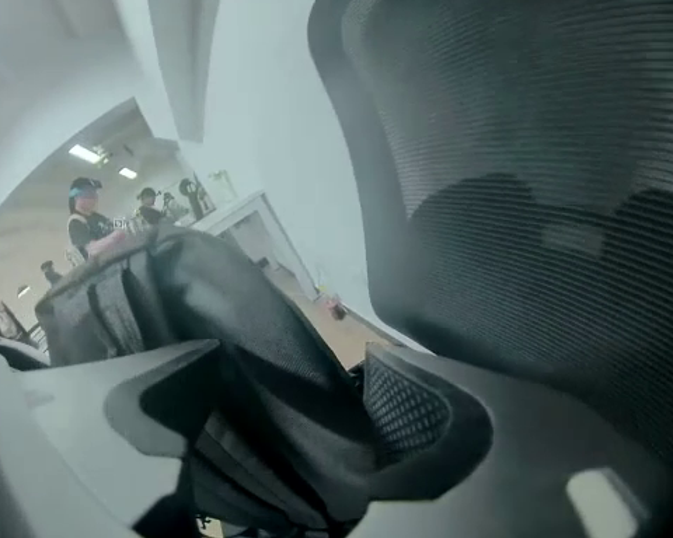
Query: what is distance between pixel (219,123) and pixel (288,60)
Use millimeters. Roughly is fine. Answer in JSON.
Result: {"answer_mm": 800}
Query: what is distance between pixel (335,248) and pixel (276,222)
Use millimeters. Roughly is fine. Answer in JSON.
Result: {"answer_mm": 452}
Query: what is distance between pixel (342,118) and pixel (268,65)
Use millimeters. Roughly is fine. Answer in JSON.
Result: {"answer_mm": 361}
Query: depth of pixel (328,293)
Use millimeters. Roughly is fine. Answer in JSON.
Result: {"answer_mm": 1213}
Query: Pick the nearer of pixel (288,60) and pixel (276,222). Answer in JSON.
Result: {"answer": "pixel (288,60)"}
Query: From this vantage point, how far off is pixel (342,118)? Use millimeters. Roughly is fine. Answer in JSON.
Result: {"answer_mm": 241}
Query: depth from camera for pixel (219,123)
Use millimeters. Roughly is fine. Answer in JSON.
Result: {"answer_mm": 848}
